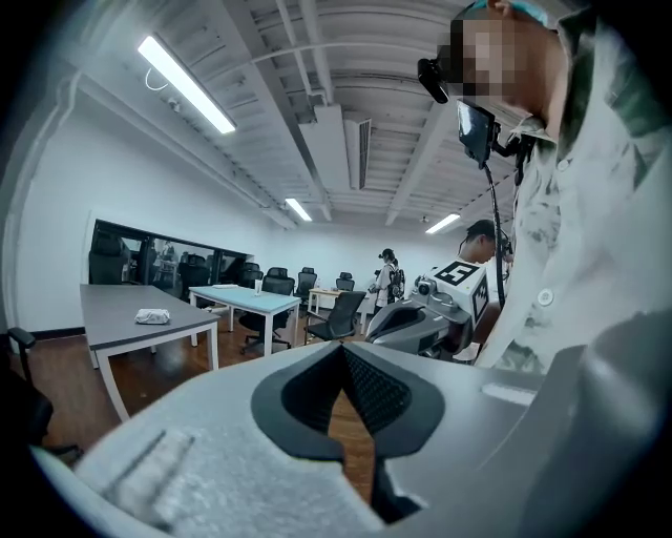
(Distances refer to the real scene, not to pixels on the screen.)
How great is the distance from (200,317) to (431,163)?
3.249m

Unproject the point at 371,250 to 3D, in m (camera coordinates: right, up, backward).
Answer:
(0.941, 0.428, -4.379)

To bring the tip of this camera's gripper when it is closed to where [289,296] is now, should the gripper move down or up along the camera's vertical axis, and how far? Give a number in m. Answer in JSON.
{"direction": "down", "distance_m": 0.367}

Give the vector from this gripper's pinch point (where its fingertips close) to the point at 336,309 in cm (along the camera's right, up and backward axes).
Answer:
(-1.9, -40.8, -153.0)

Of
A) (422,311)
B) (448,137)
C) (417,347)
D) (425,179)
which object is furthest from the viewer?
(425,179)

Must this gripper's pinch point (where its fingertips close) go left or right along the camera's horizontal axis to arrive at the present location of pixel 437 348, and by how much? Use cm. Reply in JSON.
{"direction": "right", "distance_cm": 12.7}

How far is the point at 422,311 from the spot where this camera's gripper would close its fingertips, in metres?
0.136

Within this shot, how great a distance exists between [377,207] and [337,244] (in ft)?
4.890

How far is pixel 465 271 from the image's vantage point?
190 millimetres

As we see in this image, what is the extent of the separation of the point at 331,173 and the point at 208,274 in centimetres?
236.6

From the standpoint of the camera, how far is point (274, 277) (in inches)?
86.43

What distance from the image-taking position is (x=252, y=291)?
199.9 centimetres

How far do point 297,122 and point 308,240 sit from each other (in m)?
3.282

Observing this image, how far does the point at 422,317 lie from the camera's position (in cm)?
18.2

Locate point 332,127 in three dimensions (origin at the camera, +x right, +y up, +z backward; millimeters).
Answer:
(-55, 1429, -1333)

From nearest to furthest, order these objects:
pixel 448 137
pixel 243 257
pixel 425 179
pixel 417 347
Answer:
pixel 417 347, pixel 448 137, pixel 425 179, pixel 243 257

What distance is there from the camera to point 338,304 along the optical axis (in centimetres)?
161.2

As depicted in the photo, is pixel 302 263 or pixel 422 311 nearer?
pixel 422 311

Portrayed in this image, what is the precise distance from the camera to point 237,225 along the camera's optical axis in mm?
3260

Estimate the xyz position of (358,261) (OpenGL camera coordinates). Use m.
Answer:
(0.586, 0.132, -4.395)

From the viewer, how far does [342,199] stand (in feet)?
12.245

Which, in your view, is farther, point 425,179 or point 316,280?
point 316,280

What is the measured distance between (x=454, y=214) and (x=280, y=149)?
10.385 feet

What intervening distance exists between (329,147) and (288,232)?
11.002ft

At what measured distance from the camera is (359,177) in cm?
219.1

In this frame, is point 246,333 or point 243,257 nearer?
point 246,333

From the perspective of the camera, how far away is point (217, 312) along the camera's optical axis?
2691 mm
